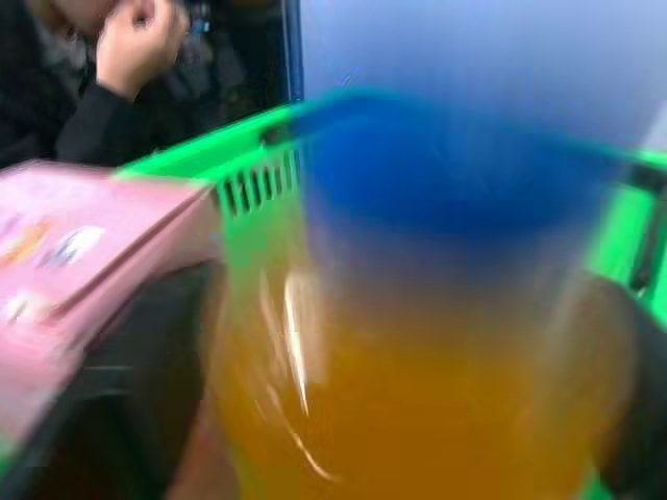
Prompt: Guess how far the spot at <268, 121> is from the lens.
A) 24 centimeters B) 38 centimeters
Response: B

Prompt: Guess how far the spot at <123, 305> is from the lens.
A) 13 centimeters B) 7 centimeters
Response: B

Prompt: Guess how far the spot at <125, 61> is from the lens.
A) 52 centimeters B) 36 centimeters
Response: A

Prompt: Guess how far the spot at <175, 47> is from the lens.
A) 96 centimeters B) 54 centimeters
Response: B

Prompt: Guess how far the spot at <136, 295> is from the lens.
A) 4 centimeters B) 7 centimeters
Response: B

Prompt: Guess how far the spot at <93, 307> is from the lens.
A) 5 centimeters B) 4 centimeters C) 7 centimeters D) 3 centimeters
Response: C

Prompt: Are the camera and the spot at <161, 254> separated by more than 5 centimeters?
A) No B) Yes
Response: B

